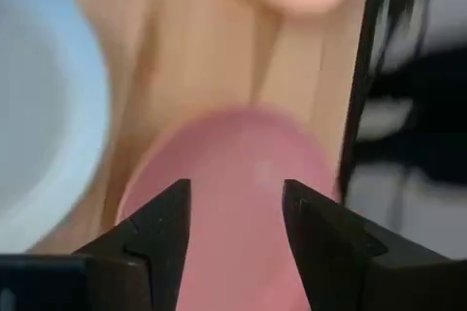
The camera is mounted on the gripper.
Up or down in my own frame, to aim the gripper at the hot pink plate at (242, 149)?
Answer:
down
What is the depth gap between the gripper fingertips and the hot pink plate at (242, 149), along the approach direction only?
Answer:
roughly 165 millimetres
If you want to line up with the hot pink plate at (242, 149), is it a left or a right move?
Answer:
right
